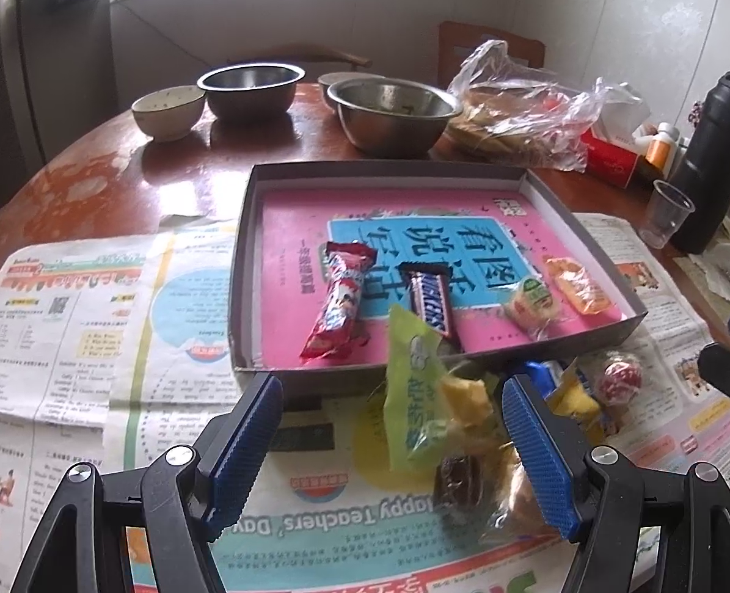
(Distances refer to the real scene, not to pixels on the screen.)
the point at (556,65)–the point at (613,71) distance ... 0.264 meters
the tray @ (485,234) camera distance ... 0.335 meters
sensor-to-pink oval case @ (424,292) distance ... not in frame
